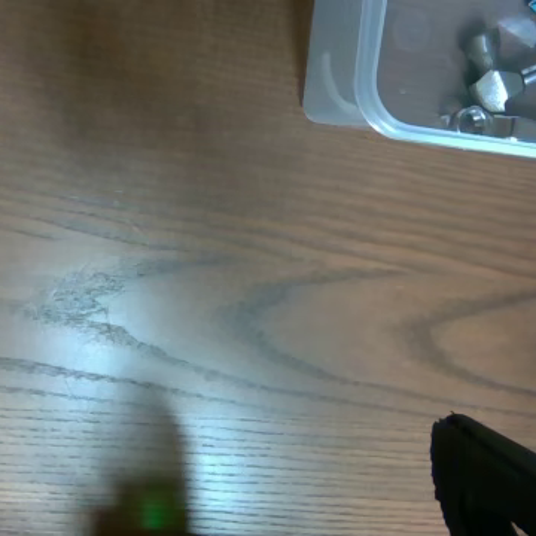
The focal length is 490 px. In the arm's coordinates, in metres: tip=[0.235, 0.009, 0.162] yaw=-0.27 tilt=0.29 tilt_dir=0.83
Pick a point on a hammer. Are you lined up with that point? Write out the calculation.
Hammer: pixel (499, 87)
Going straight down, the gripper lands at: (156, 266)
Error right in the image ≈ 0.182 m
Error up in the image ≈ 0.097 m
Image right, in the arm's axes = (cos(yaw), sin(yaw)) = (cos(-0.27), sin(-0.27)) = (0.964, -0.267)
Image up, in the arm's axes = (-sin(yaw), cos(yaw)) = (0.267, 0.964)
Move = error right · image right + error up · image up = 0.182 · (0.964, -0.267) + 0.097 · (0.267, 0.964) = (0.201, 0.045) m
Target = tip + move = (0.235, 0.009) + (0.201, 0.045) = (0.436, 0.054) m
Length of the move = √(0.201² + 0.045²) = 0.206 m
Lined up (within 0.02 m)? 0.206 ≥ 0.02, so no
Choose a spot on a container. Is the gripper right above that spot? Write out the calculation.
Container: pixel (390, 75)
Going straight down, the gripper lands at: (156, 266)
Error right in the image ≈ 0.125 m
Error up in the image ≈ 0.103 m
Image right, in the arm's axes = (cos(yaw), sin(yaw)) = (cos(-0.27), sin(-0.27)) = (0.964, -0.267)
Image up, in the arm's axes = (-sin(yaw), cos(yaw)) = (0.267, 0.964)
Move = error right · image right + error up · image up = 0.125 · (0.964, -0.267) + 0.103 · (0.267, 0.964) = (0.148, 0.066) m
Target = tip + move = (0.235, 0.009) + (0.148, 0.066) = (0.383, 0.075) m
Length of the move = √(0.148² + 0.066²) = 0.162 m
Lined up (within 0.02 m)? 0.162 ≥ 0.02, so no
